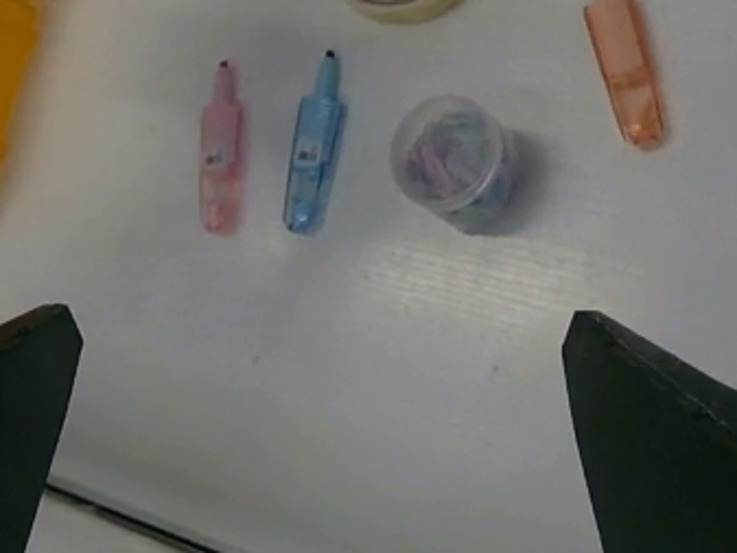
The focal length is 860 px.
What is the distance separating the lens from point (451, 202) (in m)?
0.43

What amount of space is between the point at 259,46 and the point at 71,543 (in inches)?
13.31

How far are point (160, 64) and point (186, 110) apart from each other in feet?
0.14

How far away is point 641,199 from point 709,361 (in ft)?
0.28

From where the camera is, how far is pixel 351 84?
0.52 m

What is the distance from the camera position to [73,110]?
608 millimetres

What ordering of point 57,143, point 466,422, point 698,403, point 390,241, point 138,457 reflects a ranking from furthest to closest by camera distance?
point 57,143 > point 138,457 > point 390,241 > point 466,422 > point 698,403

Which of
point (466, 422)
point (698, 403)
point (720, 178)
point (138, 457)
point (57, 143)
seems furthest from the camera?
point (57, 143)

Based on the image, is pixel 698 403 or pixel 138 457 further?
pixel 138 457

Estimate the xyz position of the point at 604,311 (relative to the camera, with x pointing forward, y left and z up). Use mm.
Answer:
(437, -119, -17)

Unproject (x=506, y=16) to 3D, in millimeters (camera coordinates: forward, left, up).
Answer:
(479, -78, 148)

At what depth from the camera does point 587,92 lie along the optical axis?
0.46 metres

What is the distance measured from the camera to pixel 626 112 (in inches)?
17.24

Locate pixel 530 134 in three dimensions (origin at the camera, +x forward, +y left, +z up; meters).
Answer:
(0.465, -0.088, 0.078)

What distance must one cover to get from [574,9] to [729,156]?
0.12 m

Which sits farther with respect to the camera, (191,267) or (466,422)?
(191,267)

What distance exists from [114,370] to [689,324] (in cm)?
35.2

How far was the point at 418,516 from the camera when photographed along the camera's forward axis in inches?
18.29

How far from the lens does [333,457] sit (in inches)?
19.26

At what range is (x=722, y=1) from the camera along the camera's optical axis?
1.415 feet

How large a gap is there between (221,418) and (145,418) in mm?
57

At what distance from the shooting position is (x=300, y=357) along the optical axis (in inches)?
19.89

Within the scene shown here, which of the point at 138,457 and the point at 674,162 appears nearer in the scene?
the point at 674,162
